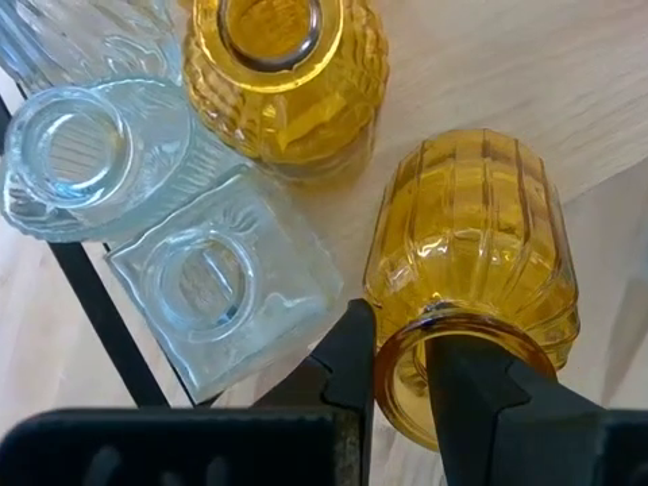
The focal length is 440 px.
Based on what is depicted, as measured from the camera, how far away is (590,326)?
1.075 ft

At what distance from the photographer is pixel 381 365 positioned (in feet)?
0.303

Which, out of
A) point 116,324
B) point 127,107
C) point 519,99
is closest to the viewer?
point 127,107

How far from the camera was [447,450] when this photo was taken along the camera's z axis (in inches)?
3.16

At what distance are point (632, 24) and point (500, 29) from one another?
61 millimetres

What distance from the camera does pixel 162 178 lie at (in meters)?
0.130

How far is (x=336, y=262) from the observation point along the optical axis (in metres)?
0.200

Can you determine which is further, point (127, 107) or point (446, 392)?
point (127, 107)

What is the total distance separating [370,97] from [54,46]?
0.302 feet

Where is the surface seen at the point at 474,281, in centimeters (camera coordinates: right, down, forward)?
(3.3, 0.8, 9.3)

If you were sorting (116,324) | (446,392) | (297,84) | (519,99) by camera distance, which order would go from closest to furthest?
(446,392) < (297,84) < (116,324) < (519,99)

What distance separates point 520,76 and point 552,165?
0.043 meters

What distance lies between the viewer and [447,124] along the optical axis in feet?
0.640

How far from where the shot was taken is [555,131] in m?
0.191

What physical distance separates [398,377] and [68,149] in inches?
4.34

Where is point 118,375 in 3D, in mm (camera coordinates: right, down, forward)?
(-162, 106, 360)

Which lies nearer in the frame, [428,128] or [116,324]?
[116,324]

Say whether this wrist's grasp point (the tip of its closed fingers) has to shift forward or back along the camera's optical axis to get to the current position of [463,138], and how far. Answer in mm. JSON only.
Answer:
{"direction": "forward", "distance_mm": 30}

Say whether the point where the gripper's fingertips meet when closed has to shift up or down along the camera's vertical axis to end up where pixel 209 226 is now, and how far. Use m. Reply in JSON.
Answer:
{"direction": "up", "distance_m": 0.025}

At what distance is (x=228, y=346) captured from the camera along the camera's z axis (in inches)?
5.02

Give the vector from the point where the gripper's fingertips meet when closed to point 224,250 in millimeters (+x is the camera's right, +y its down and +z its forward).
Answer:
(-47, -18, 15)

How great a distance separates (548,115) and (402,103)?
0.220ft

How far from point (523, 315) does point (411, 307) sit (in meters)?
0.025

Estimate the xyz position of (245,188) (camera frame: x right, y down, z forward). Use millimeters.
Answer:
(-23, -16, 132)

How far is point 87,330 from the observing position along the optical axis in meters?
0.362

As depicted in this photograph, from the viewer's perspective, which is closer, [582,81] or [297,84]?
[297,84]

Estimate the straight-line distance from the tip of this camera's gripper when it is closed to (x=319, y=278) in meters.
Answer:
0.032
